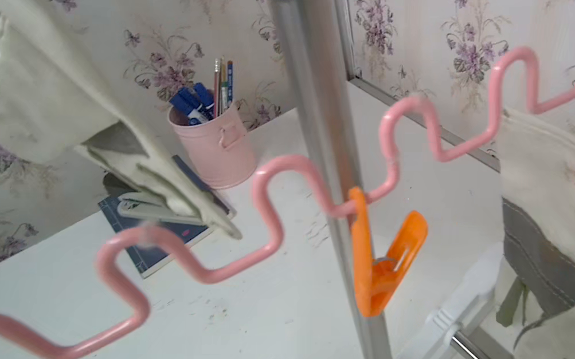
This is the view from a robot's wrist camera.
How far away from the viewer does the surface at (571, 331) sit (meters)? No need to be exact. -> Around 0.21 m.
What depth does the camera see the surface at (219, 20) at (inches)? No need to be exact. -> Around 28 in.
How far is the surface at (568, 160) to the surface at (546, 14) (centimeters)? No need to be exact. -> Around 31 cm.
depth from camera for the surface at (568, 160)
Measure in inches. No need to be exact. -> Around 8 in.
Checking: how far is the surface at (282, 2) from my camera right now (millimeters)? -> Around 130 mm.
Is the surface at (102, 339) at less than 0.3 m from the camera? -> Yes.
